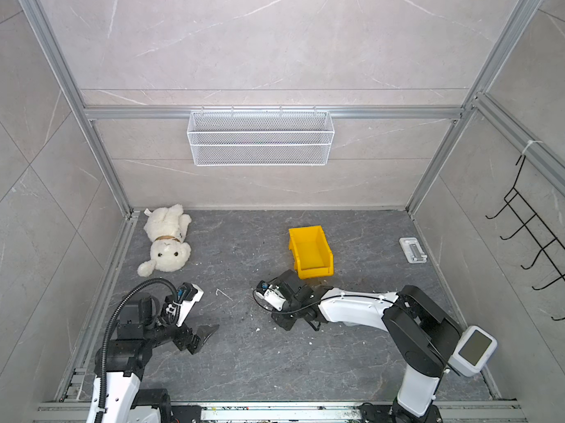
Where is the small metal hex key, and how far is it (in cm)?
(224, 294), 98.8 cm
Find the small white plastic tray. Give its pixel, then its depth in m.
(410, 246), 1.097 m
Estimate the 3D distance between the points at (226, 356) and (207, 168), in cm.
65.9
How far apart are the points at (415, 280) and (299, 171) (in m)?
0.562
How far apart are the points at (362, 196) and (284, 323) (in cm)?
67.1
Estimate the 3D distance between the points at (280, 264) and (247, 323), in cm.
24.8
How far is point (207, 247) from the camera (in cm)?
111.2
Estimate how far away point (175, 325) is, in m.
0.657
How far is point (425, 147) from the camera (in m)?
1.057
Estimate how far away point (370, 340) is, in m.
0.890
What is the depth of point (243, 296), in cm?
98.0
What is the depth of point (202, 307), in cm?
95.5
